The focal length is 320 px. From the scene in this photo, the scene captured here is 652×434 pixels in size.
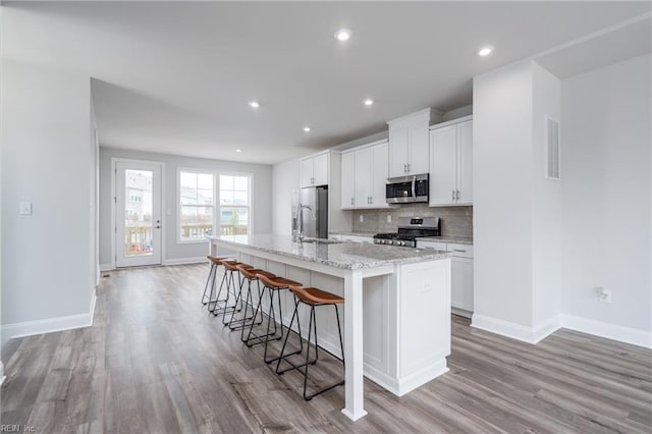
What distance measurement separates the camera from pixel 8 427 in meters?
1.69

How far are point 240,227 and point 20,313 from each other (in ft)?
17.8

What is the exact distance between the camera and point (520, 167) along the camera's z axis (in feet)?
9.62

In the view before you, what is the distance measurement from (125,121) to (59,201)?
208 centimetres

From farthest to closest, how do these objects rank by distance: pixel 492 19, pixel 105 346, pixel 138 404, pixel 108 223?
pixel 108 223 > pixel 105 346 > pixel 492 19 > pixel 138 404

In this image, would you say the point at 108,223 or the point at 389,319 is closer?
the point at 389,319

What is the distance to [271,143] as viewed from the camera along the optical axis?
20.3ft

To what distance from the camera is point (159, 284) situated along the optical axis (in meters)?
5.18

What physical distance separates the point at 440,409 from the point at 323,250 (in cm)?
130

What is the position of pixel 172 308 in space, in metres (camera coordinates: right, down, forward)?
(-1.88, 1.12, 3.90)

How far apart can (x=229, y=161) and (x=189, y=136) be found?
2.45 metres

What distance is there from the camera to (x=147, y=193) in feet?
22.9

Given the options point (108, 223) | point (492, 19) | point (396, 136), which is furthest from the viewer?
point (108, 223)

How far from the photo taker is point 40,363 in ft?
8.00

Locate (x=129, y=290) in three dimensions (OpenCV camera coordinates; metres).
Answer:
(-2.93, 1.10, 4.76)

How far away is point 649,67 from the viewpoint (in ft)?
9.00

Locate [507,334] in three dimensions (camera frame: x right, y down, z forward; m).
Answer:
(1.71, 1.10, 2.99)

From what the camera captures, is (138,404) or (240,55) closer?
(138,404)

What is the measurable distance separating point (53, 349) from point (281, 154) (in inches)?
212

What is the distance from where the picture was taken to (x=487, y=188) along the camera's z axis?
3.17 metres

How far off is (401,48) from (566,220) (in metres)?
2.37

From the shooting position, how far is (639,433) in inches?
65.5

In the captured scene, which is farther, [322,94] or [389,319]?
[322,94]
